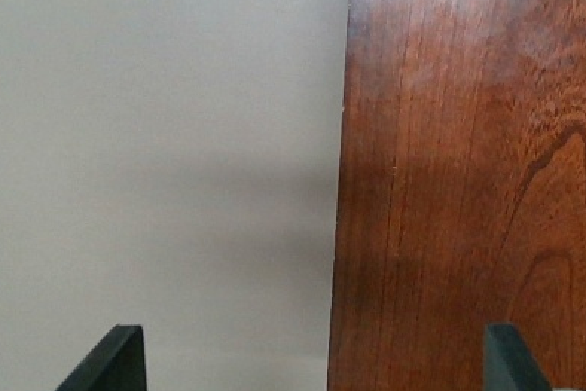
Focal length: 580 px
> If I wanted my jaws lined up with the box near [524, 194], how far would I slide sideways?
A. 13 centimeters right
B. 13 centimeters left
A
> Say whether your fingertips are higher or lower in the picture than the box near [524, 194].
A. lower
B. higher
A
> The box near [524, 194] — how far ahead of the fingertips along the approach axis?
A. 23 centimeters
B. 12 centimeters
A
